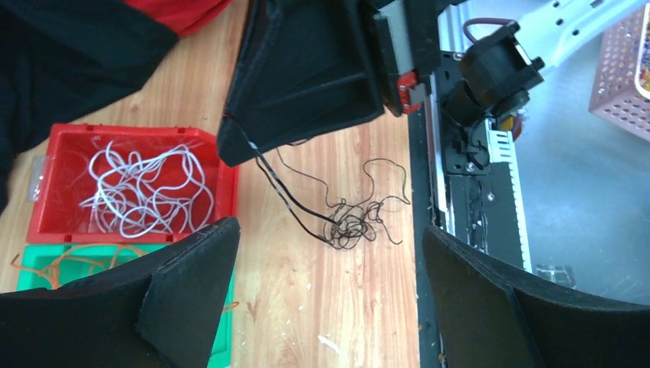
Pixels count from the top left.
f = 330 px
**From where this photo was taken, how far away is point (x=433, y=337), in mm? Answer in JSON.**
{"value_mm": 425}

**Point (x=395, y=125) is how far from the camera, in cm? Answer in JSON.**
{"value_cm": 47.5}

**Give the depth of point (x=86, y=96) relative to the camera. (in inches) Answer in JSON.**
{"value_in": 15.8}

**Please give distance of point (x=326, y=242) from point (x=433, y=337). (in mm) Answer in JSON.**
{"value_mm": 187}

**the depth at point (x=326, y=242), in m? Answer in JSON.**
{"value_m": 0.418}

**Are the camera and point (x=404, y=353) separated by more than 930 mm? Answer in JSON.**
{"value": false}

